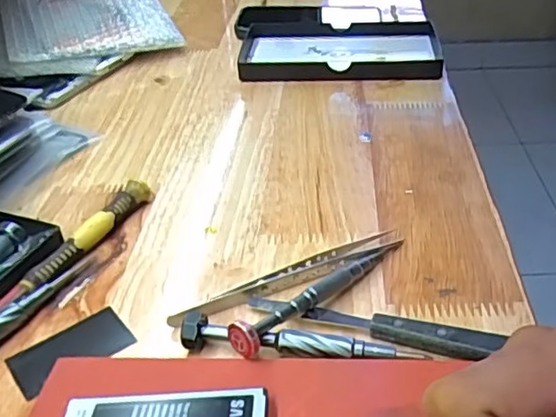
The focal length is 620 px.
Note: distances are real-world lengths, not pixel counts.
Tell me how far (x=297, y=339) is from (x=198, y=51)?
40.3 cm

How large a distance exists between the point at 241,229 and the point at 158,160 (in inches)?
4.24

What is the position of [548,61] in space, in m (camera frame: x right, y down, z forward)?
(1.076, -0.587, 2.374)

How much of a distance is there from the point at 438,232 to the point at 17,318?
22.4cm

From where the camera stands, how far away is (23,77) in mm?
545

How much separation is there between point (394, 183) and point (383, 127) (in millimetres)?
78

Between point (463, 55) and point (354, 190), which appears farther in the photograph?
point (463, 55)

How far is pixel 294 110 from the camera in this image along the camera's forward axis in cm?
48.8

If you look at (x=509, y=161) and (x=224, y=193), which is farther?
(x=509, y=161)

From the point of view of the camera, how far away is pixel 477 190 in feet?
1.256

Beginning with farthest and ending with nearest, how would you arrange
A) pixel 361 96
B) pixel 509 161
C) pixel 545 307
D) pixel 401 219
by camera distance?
pixel 509 161, pixel 545 307, pixel 361 96, pixel 401 219

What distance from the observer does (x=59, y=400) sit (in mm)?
264

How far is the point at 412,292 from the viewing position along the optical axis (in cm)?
31.0

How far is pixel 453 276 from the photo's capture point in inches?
12.54

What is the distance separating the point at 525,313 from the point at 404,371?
77 millimetres

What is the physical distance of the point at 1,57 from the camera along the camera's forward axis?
0.557 m

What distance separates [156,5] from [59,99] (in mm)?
180

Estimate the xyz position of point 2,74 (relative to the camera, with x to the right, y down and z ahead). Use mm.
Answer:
(-229, -113, 548)

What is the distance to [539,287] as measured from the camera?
1.335 meters

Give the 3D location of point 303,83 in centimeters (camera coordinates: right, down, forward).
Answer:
(2.2, -10.7, 53.3)

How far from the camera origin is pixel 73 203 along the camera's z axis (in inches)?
15.92

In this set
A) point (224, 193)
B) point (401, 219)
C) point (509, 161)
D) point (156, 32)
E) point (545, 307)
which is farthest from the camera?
point (509, 161)
